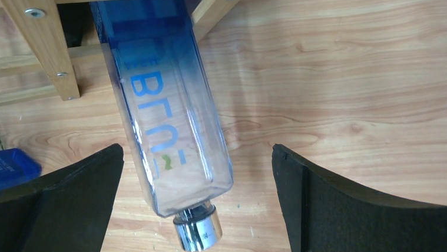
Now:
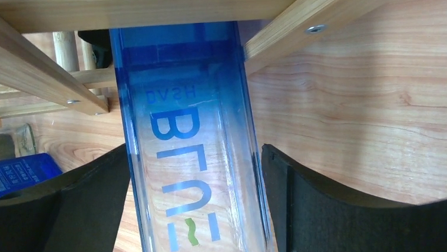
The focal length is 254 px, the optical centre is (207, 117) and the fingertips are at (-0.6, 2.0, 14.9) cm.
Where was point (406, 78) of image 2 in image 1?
[298, 35]
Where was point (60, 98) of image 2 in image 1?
[55, 68]
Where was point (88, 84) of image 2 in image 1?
[72, 59]
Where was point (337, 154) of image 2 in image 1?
[264, 93]
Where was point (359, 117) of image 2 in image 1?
[275, 65]
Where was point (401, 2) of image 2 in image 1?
out of view
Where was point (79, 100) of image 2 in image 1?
[67, 72]
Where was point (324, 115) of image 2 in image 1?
[252, 67]
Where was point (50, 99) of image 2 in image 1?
[47, 68]
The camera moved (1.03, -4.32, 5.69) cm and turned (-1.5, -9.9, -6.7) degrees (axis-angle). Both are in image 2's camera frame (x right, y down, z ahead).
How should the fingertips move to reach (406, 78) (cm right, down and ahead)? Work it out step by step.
Same point in image 1: (298, 35)
Lens distortion: small
With the camera's turn undone = (298, 35) rotated by (1.5, 9.9, 6.7) degrees = (363, 35)
Shift in x = 363 - 406 = -43 px
Pixels from centre = 363 - 207 = 156 px
Depth = (focal length * move right - pixels from centre * move ahead) / shift = (254 * 1.03 - 156 * 5.69) / (-43) = (261.62 - 887.64) / (-43) = -626.02 / (-43) = 14.6 cm
Right of the camera ~ 11.6 cm
Down from the camera ~ -2.2 cm
From the fingertips = (right, down, depth) - fingertips = (11.6, -2.2, 14.6) - (-0.6, 2.0, 14.9) = (12.2, -4.2, -0.3) cm
Is that point where the fingertips would close? no
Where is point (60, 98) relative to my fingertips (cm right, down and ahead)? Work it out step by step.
Same point in image 1: (55, 68)
Lens distortion: small
With the camera's turn undone = (55, 68) rotated by (1.5, 9.9, 6.7) degrees = (115, 52)
Shift in x = 115 - 60 = 55 px
Pixels from centre = 115 - 207 = -92 px
Depth = (focal length * move right - pixels from centre * move ahead) / shift = (254 * 1.03 - (-92) * 5.69) / 55 = (261.62 - (-523.48)) / 55 = 785.1 / 55 = 14.3 cm
Right of the camera = (x - centre x) * depth / focal length = (60 - 207) * 14.3 / 254 = -8.3 cm
Down from the camera = (y - centre y) * depth / focal length = (98 - 117) * 14.3 / 254 = -1.1 cm
From the fingertips = (right, down, depth) - fingertips = (-8.3, -1.1, 14.3) - (-0.6, 2.0, 14.9) = (-7.7, -3.1, -0.6) cm
Is that point where the fingertips would close? no
